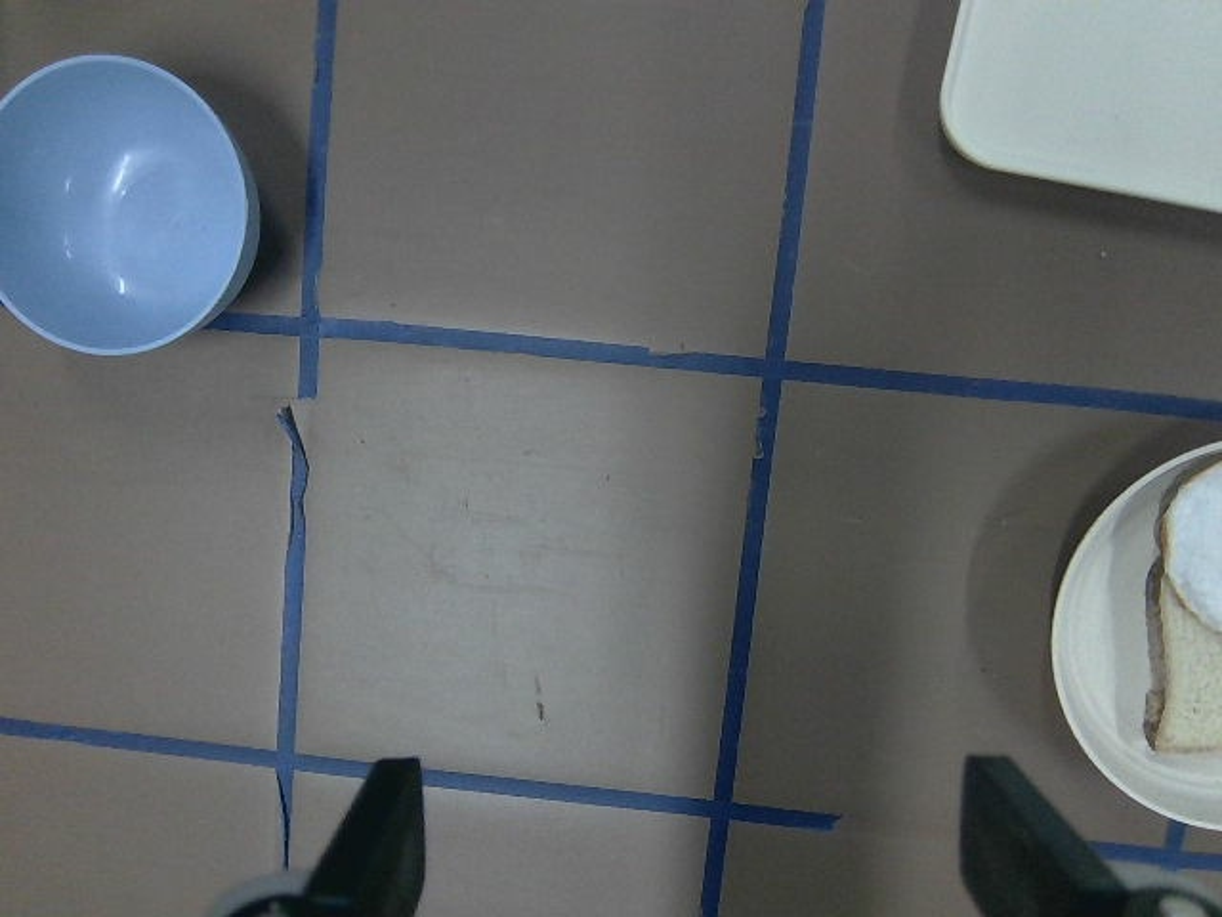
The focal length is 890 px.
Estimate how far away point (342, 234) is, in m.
0.46
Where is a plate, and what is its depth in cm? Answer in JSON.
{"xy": [1100, 644], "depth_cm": 45.2}
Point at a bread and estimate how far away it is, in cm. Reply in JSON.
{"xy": [1186, 577], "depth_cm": 42.7}
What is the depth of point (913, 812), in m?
0.48
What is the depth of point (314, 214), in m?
0.46
